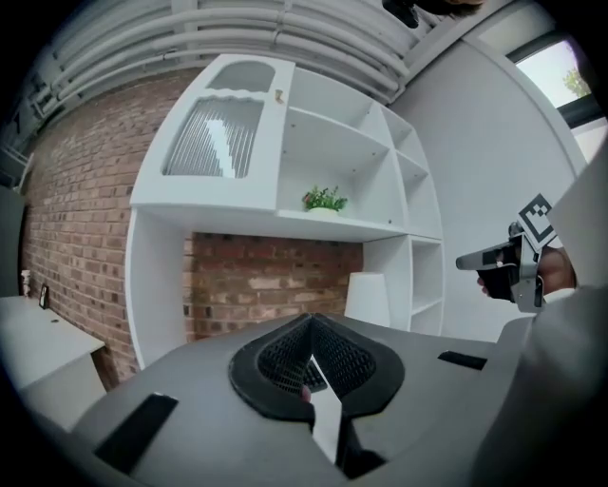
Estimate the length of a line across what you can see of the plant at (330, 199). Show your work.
Physical span ≈ 17.1 cm
Edge pixels: (302, 199), (347, 199)
Apparent span = 347 − 302 = 45 px
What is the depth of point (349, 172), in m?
0.609
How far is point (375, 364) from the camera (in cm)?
4.3
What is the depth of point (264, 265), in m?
0.534
